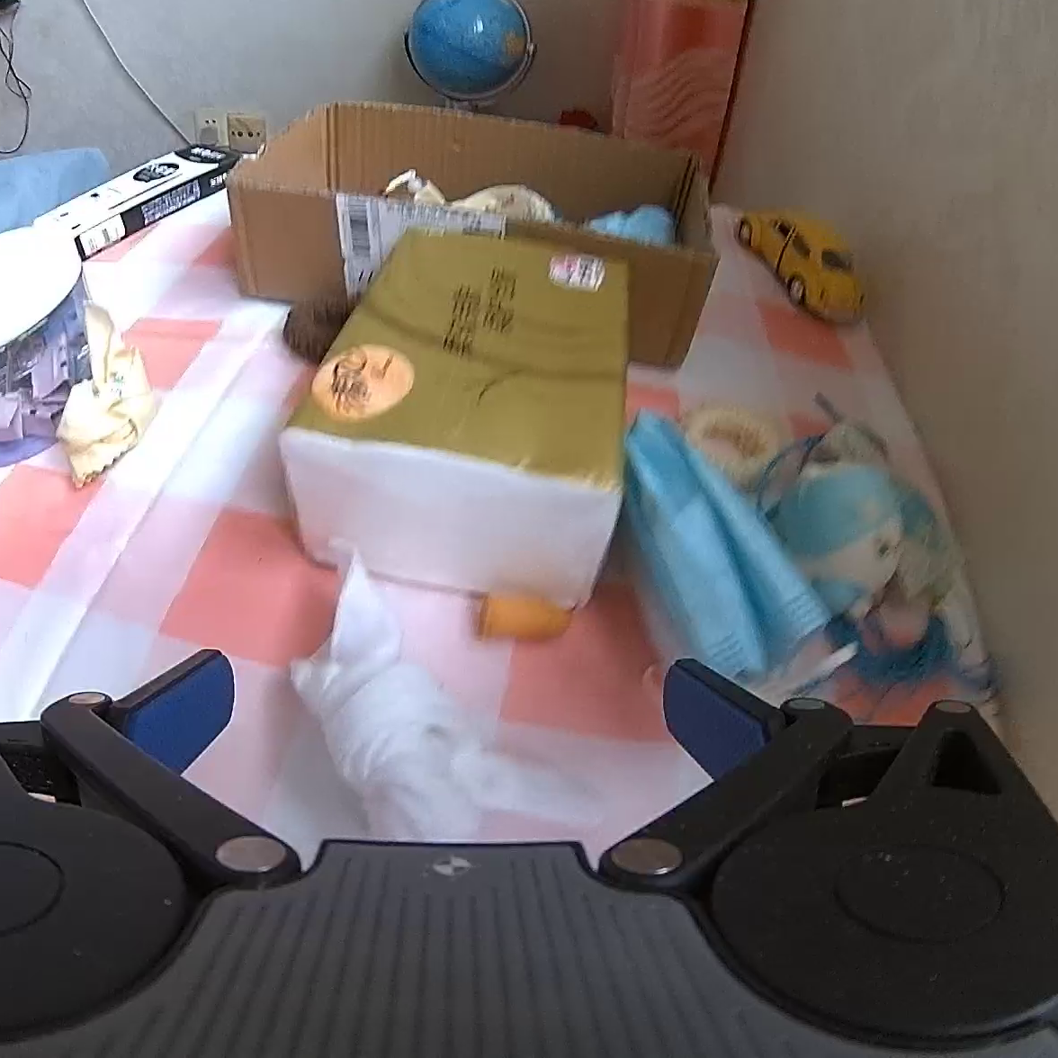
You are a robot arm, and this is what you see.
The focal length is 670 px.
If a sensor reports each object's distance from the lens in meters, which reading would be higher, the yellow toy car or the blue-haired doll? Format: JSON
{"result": "the yellow toy car"}
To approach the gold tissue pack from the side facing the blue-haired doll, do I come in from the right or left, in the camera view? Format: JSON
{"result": "right"}
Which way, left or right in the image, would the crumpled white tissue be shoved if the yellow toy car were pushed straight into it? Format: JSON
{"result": "left"}
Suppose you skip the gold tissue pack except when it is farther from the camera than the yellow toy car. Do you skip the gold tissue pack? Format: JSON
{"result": "yes"}
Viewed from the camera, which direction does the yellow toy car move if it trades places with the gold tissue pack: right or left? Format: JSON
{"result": "left"}
